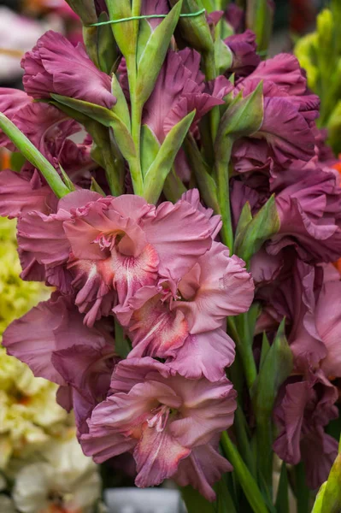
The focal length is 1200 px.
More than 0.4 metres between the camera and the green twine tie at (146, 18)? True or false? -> True.
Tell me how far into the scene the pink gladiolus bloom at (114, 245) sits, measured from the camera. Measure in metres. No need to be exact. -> Roughly 0.68 metres.
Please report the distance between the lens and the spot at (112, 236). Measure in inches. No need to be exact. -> Roughly 27 inches.
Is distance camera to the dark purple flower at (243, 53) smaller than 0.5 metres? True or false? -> False.
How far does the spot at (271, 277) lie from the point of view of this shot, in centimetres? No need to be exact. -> Roughly 75 centimetres.
